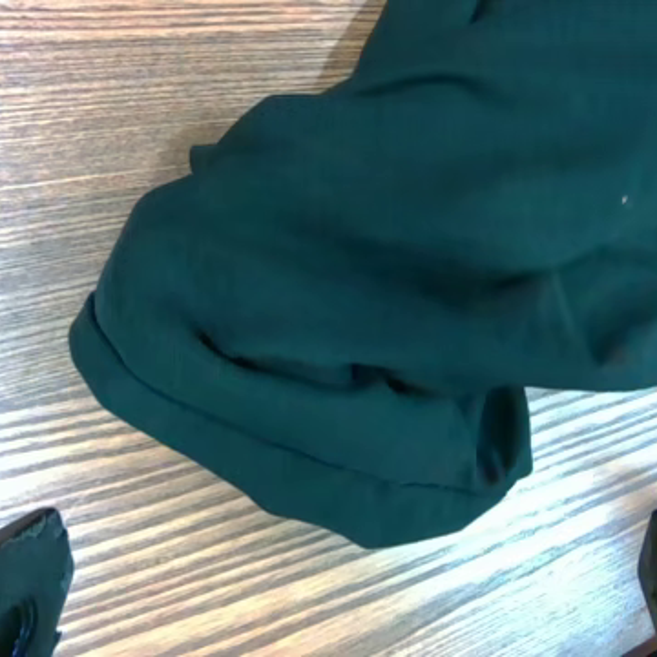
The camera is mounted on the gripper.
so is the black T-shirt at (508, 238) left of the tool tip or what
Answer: no
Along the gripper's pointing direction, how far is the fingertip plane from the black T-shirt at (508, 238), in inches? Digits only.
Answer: 6.2
